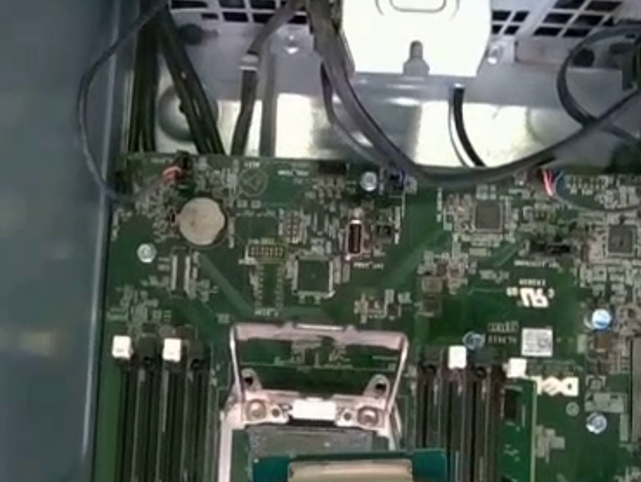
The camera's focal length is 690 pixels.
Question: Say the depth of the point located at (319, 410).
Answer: 28.1 centimetres from the camera.

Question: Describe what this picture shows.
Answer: A green computer motherboard sits inside a metal case, with dark cables running along the top and a metal-framed processor socket near the bottom.

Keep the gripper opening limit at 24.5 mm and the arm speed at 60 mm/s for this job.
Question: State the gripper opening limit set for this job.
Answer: The gripper opening limit is 24.5 mm.

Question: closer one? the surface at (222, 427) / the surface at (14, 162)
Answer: The nearer one is the surface at (14, 162).

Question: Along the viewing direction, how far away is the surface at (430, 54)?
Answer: I'd estimate 22.3 centimetres.

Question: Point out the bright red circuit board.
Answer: The circuit board is green, not red.

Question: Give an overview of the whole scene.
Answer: The view looks down into an open computer case holding a green motherboard with a round coin-cell battery, small chips and memory slots on both sides of a metal socket frame. Dark cables run across the vented metal panel at the top, and a plain bluish-grey surface fills the left side. A teal-edged part with a pale, metallic-looking top is at the bottom edge.

